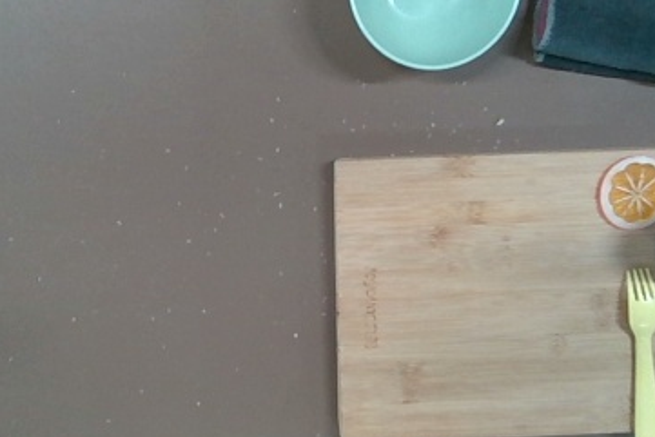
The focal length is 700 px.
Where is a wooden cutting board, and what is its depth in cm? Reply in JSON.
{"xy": [481, 265], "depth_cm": 55.9}
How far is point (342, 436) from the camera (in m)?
0.589
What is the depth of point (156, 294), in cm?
58.3
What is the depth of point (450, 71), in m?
0.546
